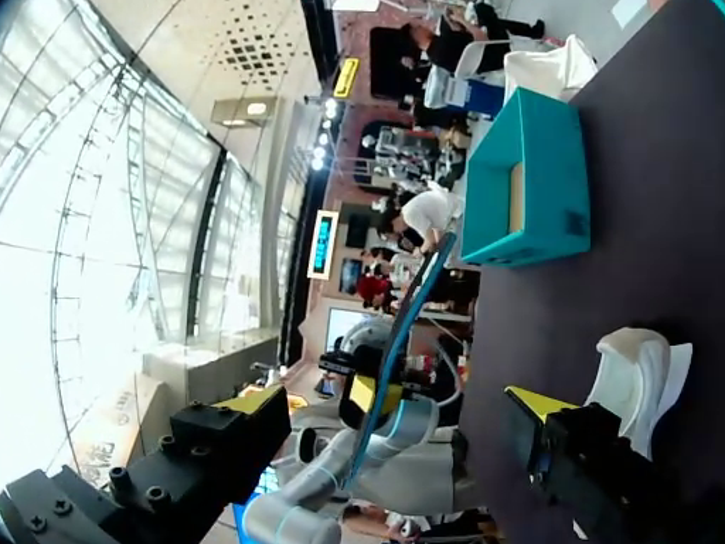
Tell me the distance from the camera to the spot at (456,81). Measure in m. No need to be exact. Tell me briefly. About 2.4m from the camera.
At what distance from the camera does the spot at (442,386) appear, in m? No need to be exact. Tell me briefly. About 2.4m from the camera.
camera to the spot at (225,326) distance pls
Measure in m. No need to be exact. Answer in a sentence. It's about 6.5m away.
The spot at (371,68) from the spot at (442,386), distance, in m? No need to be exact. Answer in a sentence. The distance is about 6.5m.
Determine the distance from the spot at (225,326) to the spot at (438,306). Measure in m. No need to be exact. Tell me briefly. roughly 5.5m
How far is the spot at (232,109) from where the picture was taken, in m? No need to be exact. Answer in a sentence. I'd estimate 5.7m.
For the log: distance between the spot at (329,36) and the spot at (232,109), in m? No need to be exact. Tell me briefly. About 2.7m apart.
